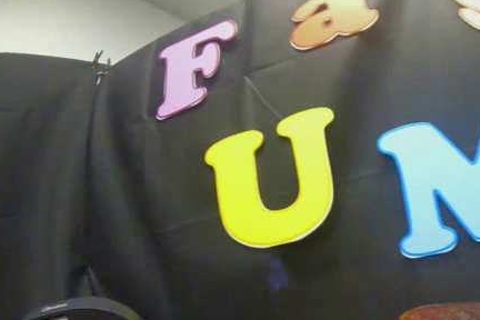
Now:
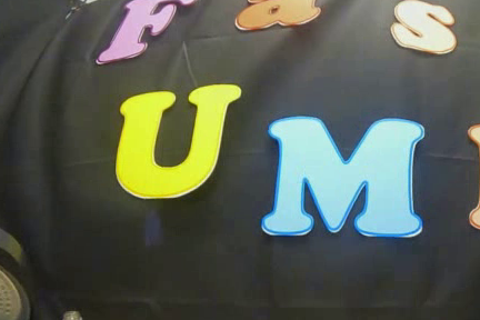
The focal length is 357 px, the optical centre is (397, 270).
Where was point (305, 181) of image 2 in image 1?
[435, 193]
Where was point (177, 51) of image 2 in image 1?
[242, 87]
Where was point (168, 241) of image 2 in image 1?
[299, 286]
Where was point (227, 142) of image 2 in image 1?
[337, 169]
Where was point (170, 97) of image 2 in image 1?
[256, 135]
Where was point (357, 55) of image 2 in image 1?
[438, 48]
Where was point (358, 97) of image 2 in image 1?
[459, 91]
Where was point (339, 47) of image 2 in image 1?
[415, 44]
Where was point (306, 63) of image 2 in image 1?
[388, 69]
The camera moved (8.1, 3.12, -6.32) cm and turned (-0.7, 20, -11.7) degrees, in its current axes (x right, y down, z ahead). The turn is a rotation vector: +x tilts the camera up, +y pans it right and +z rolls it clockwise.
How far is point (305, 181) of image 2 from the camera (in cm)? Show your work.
Same point in image 1: (435, 193)
Lens distortion: too large to triangulate
Depth: about 80.2 cm
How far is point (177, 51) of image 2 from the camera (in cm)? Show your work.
Same point in image 1: (242, 87)
Lens distortion: too large to triangulate
Depth: about 67.8 cm
